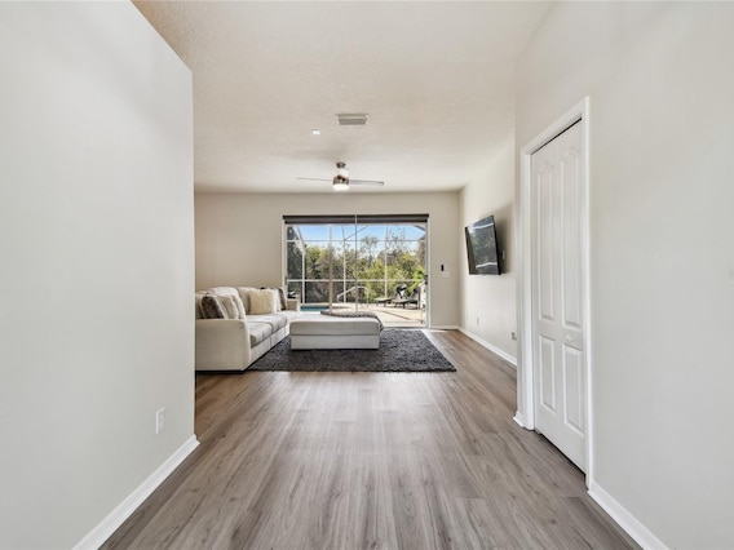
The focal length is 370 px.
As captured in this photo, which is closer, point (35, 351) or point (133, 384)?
point (35, 351)

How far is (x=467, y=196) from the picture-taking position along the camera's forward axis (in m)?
6.79

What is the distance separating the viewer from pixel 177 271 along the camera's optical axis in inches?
89.0

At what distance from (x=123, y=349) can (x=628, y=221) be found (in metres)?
2.41

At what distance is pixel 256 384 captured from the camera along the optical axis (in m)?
3.78

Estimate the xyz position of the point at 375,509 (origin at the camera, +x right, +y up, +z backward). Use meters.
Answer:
(0.04, -1.15, -1.79)

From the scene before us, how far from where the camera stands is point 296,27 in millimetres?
2405

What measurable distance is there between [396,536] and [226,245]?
674 cm

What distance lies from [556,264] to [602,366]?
72 cm

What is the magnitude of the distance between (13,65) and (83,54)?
1.22 ft

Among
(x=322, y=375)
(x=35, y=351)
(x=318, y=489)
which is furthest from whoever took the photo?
(x=322, y=375)

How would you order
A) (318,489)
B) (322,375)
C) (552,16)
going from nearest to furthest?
(318,489)
(552,16)
(322,375)

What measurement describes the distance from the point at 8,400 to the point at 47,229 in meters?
0.59

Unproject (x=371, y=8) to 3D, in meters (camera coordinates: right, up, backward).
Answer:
(0.03, 1.63, -2.23)

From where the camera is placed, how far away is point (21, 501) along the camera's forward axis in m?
1.19

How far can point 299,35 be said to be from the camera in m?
2.48

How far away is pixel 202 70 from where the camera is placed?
2.90m

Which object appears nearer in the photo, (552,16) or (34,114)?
(34,114)

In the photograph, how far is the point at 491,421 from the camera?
283 cm

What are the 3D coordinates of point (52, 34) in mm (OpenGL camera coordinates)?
(-1167, 893, -1335)

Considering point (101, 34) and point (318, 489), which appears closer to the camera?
point (101, 34)

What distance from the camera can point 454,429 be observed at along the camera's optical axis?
268 centimetres

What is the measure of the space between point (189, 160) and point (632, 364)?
2.76 metres
